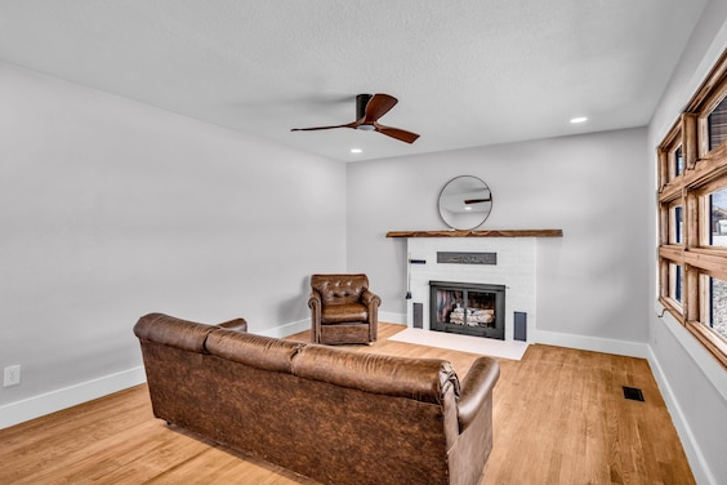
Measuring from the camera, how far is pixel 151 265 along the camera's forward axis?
3.72 m

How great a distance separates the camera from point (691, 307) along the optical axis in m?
2.35

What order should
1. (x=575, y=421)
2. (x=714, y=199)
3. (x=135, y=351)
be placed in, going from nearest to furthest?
(x=714, y=199) → (x=575, y=421) → (x=135, y=351)

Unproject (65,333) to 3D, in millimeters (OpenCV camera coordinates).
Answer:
(-2436, 738, 3156)

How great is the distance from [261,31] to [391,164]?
148 inches

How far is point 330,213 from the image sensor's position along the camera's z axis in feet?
19.8

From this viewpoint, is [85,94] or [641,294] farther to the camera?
[641,294]

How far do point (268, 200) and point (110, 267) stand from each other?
1.99 m

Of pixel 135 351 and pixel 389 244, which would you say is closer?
pixel 135 351

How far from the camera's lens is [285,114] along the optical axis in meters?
3.85

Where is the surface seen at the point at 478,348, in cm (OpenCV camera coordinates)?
(140, 128, 449)

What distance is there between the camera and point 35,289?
9.81 ft

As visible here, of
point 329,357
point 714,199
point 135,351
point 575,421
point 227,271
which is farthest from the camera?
point 227,271

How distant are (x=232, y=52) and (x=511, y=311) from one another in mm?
4228

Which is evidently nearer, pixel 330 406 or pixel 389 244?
pixel 330 406

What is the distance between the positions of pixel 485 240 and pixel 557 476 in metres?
3.23

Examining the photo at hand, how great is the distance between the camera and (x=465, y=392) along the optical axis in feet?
6.03

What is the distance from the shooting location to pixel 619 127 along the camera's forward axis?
162 inches

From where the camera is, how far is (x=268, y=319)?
4979 millimetres

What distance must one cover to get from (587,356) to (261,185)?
4.42m

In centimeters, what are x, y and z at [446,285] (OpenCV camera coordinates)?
(120, 61, 533)

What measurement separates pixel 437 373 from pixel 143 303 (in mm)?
3197

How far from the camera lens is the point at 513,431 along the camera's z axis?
2.66 meters
